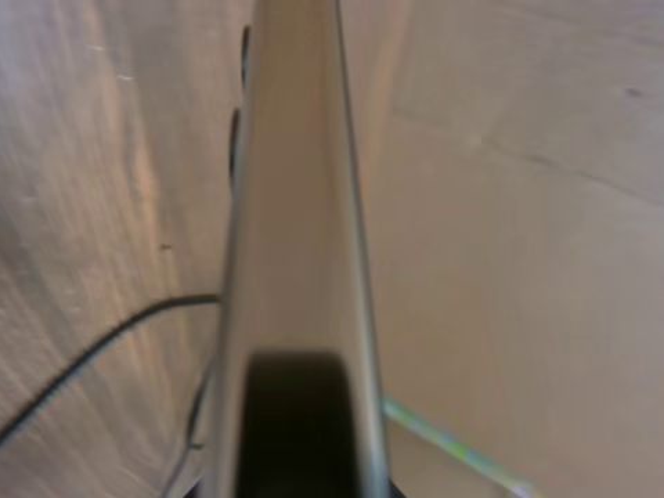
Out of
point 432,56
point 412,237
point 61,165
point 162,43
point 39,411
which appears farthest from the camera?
point 412,237

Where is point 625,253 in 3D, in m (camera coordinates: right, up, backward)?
(0.349, -0.006, -0.551)

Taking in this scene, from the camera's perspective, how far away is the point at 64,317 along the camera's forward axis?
215mm

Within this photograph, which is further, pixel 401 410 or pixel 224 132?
pixel 401 410

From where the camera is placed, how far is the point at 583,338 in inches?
25.98

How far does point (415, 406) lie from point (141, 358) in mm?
805

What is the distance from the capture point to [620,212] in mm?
523

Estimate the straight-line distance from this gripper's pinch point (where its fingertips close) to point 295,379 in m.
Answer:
0.046

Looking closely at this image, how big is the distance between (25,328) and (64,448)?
0.362 ft

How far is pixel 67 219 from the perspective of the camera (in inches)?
7.53

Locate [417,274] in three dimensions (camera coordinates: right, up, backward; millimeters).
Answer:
(135, -41, -732)

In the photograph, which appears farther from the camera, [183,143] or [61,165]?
[183,143]

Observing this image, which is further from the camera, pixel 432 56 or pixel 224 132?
pixel 432 56

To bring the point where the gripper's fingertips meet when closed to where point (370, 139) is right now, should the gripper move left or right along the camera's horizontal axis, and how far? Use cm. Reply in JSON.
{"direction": "right", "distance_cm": 5.1}

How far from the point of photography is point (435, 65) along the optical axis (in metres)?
0.508

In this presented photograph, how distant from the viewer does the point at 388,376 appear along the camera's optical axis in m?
0.968

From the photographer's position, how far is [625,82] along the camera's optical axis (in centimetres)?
44.1

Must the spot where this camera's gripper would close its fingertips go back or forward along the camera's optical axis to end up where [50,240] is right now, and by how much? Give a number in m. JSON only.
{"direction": "forward", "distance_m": 0.093}

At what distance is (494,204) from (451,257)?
0.389ft

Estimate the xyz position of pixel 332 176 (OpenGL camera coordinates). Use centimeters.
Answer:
(0.0, 1.1, -6.6)

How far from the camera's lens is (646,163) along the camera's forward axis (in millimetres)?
479

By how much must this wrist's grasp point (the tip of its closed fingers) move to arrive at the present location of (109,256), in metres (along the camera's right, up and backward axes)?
(-0.108, 0.030, -0.131)

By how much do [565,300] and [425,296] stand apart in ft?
0.677

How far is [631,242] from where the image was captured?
21.23 inches

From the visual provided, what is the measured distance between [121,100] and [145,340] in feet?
0.540

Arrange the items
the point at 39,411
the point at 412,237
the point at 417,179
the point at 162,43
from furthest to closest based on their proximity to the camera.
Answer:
1. the point at 412,237
2. the point at 417,179
3. the point at 39,411
4. the point at 162,43

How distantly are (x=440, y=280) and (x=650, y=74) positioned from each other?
376 mm
